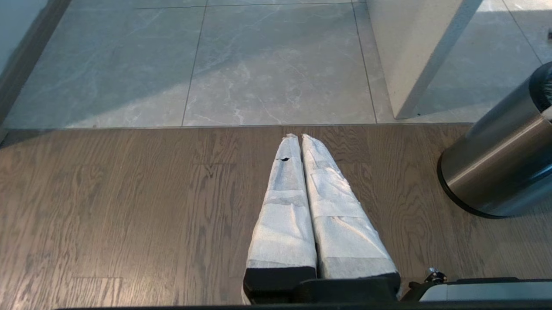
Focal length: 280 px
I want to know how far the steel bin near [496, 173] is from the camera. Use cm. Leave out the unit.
59.1
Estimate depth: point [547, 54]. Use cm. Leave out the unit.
100.9
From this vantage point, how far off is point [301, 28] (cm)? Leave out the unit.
110.4
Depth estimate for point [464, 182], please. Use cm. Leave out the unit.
67.8
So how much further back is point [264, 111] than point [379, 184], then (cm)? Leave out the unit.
12.9
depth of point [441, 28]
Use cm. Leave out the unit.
61.0
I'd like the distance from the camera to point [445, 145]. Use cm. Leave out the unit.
83.6
